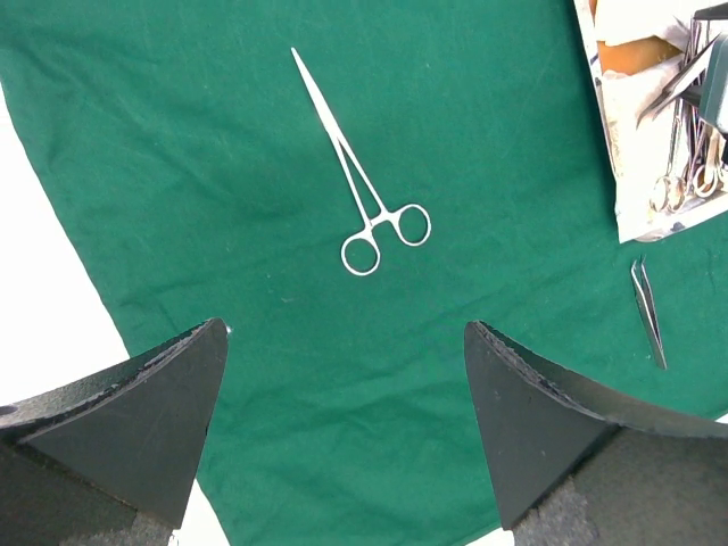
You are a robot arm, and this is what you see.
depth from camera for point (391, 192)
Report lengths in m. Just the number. 0.322
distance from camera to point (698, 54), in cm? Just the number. 33.7
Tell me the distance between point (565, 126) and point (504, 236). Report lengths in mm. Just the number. 97
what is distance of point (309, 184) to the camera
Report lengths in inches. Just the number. 12.1
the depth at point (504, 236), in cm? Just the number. 34.9
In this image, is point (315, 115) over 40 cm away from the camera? No.
